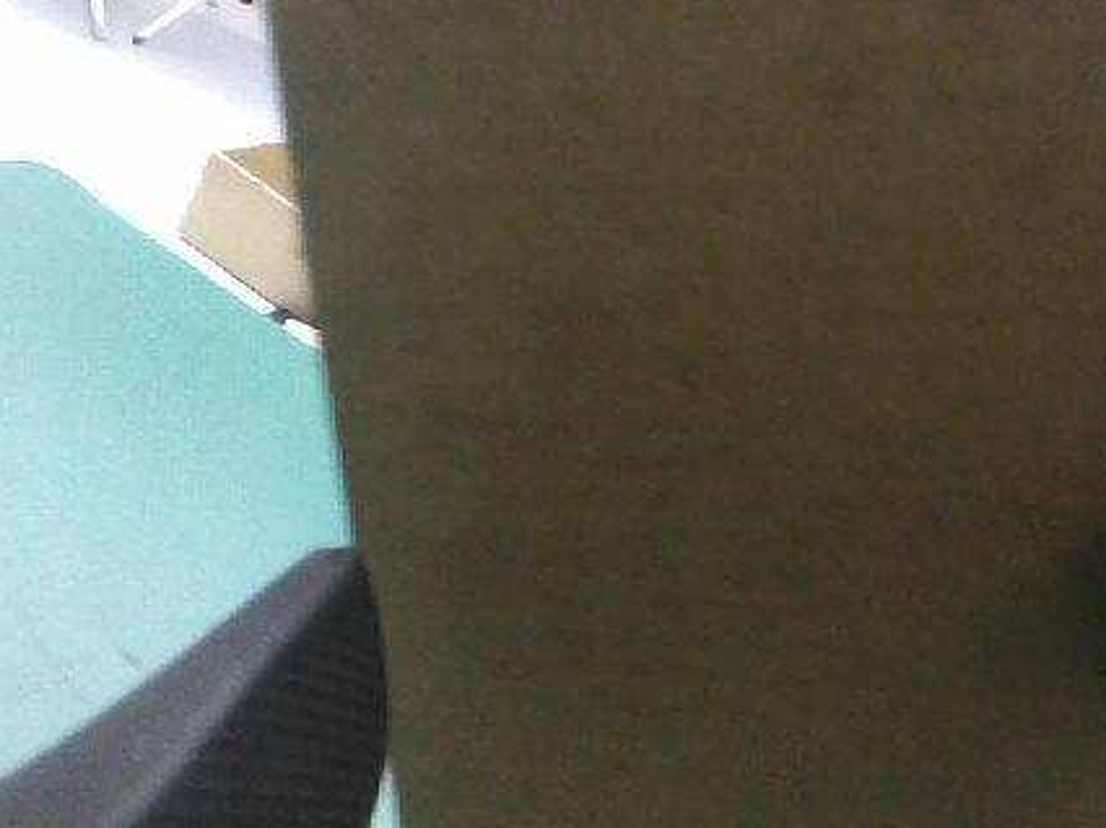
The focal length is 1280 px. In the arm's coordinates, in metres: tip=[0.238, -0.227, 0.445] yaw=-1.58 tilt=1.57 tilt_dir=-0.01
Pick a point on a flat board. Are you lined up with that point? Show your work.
Flat board: pixel (876, 304)
Spot straight below the gripper: (752, 628)
Offset right in the picture ≈ -0.007 m, after correcting for the viewing angle (in raw pixels, the point is right of the landing spot)
Offset up in the picture ≈ 0.003 m
Picture right, in the arm's axes = (cos(yaw), sin(yaw)) = (cos(-1.58), sin(-1.58)) = (-0.009, -1.000)
Picture up, in the arm's axes = (-sin(yaw), cos(yaw)) = (1.000, -0.009)
Move = offset right * picture right + offset up * picture up = -0.007 * (-0.009, -1.000) + 0.003 * (1.000, -0.009) = (0.003, 0.007) m
Goal = tip + move = (0.238, -0.227) + (0.003, 0.007) = (0.241, -0.220) m
Length of the move = sqrt(0.003^2 + 0.007^2) = 0.008 m
Lined up (within 0.02 m)? 0.008 < 0.02, so yes
